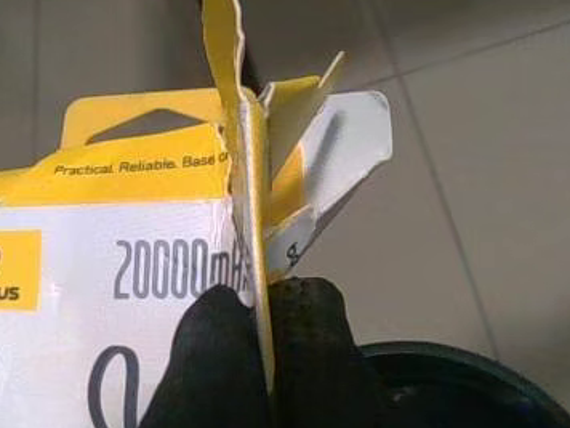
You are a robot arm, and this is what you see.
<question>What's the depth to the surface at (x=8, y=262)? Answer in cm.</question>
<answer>12.7cm</answer>
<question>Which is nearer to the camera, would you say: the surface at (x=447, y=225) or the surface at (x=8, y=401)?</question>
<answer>the surface at (x=8, y=401)</answer>
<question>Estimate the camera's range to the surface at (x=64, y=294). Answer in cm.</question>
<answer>12.5cm</answer>
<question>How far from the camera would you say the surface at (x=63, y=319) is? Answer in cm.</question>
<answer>12.3cm</answer>
